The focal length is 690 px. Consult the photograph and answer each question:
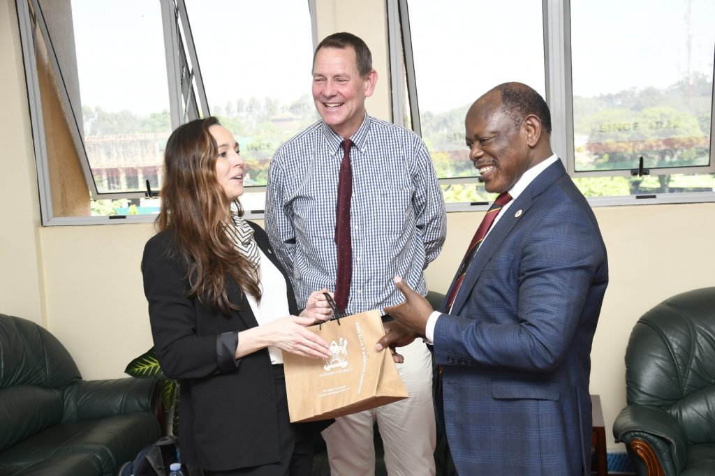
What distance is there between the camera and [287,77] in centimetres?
486

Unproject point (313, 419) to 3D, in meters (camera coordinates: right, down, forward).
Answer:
(-0.12, 0.49, 1.88)

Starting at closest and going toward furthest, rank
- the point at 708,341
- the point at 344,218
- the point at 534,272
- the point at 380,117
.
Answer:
the point at 534,272
the point at 344,218
the point at 708,341
the point at 380,117

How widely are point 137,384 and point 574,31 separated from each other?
3.41 meters

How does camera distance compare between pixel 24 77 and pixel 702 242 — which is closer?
pixel 702 242

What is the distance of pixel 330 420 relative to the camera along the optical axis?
2.07 m

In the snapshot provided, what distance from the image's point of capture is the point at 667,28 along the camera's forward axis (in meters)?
4.15

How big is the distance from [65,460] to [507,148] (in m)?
2.75

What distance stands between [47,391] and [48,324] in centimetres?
69

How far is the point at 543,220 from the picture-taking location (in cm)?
161

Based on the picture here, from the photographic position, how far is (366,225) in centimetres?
251

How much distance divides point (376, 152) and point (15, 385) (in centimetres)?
268

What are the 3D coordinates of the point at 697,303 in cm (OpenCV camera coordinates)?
(176, 34, 360)

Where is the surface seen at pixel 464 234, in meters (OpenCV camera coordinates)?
(0.64, -0.02, 4.16)

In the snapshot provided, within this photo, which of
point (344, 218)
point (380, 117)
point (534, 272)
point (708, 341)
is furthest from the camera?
point (380, 117)

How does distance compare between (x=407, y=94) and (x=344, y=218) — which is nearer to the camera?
(x=344, y=218)

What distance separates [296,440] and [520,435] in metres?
0.64

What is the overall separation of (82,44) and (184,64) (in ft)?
2.56

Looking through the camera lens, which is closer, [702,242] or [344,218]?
[344,218]

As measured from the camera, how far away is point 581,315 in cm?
167

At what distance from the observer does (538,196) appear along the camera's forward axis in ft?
5.50

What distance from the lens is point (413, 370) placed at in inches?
98.6

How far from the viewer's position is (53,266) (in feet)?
15.1
